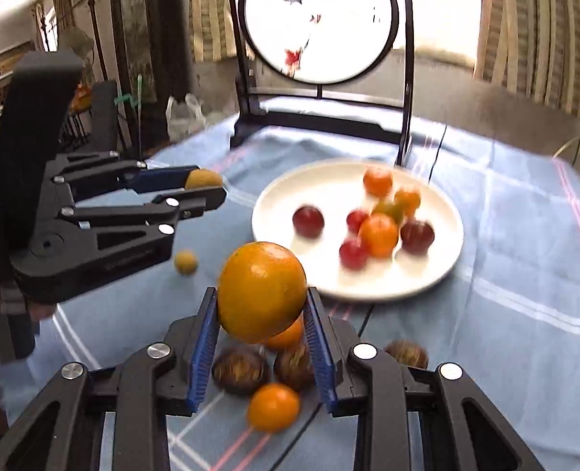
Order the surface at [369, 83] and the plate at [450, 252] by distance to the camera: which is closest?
the plate at [450, 252]
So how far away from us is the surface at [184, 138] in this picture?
129.9 cm
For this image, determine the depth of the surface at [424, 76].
93.7 cm
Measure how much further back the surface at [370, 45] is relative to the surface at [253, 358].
19.4 cm
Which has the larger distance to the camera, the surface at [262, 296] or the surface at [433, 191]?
the surface at [433, 191]
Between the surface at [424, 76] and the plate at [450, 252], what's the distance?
96.6 cm
